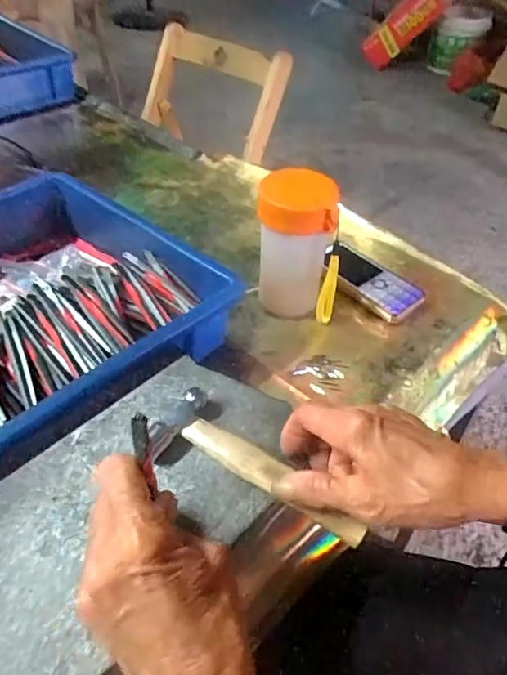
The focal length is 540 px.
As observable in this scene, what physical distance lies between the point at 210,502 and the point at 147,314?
0.634 feet

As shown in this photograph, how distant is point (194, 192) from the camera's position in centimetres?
70.2

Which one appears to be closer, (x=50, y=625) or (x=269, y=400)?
(x=50, y=625)

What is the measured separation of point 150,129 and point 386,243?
15.98 inches

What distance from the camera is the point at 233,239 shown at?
637mm

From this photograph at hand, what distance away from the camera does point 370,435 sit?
0.958 feet

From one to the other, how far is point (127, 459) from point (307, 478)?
11.0 cm

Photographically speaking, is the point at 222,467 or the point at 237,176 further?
the point at 237,176

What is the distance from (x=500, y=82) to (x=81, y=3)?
5.298 ft

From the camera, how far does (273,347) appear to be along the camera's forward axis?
1.693 ft

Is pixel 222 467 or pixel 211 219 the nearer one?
pixel 222 467

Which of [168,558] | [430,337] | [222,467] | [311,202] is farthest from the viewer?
[430,337]

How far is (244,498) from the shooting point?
33.7 cm

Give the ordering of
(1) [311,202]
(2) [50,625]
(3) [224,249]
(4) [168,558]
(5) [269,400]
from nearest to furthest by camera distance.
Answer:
(4) [168,558] < (2) [50,625] < (5) [269,400] < (1) [311,202] < (3) [224,249]

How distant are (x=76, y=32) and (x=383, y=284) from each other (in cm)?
178.8

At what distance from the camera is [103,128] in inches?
32.88

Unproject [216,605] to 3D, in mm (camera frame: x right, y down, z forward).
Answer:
(-16, 112, 226)

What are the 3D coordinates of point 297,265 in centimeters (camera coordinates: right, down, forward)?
(4.2, -6.8, 51.7)

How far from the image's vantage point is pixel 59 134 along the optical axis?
2.710ft

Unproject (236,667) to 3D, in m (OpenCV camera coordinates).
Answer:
(-0.007, 0.131, 0.214)

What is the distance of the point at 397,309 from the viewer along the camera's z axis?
54.3 centimetres

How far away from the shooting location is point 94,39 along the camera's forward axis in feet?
6.183

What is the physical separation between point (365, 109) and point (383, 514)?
245.2 cm
